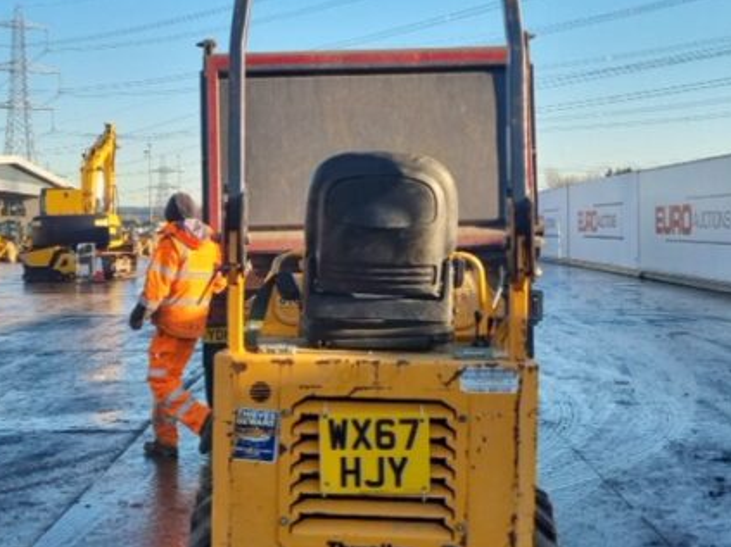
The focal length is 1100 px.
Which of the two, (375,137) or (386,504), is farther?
(375,137)

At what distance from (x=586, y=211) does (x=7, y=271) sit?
21.0m

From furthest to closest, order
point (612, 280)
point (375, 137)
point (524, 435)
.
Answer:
point (612, 280) → point (375, 137) → point (524, 435)

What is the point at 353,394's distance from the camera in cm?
333

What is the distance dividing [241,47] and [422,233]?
0.84m

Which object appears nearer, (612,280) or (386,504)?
(386,504)

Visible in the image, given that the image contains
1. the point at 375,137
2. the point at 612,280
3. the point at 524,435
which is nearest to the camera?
the point at 524,435

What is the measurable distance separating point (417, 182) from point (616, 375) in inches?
349

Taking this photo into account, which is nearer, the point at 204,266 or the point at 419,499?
the point at 419,499

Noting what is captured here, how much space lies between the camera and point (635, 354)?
542 inches

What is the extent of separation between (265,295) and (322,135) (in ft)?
7.12

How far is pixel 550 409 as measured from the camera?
9819 millimetres

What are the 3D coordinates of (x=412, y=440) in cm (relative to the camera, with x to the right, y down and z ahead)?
(14, 51, 337)

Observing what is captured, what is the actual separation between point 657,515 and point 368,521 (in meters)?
3.50

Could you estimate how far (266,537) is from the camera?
11.0ft

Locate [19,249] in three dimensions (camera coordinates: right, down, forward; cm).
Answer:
(-1656, -117, 5169)

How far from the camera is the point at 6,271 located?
130 ft

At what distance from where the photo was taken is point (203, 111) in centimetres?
671

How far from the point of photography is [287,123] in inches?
263

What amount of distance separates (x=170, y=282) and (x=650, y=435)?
13.1 ft

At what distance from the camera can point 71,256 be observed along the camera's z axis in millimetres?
30525

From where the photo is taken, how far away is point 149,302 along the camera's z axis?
7.09m

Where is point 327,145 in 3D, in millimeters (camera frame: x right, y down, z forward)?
(-229, -764, 6614)
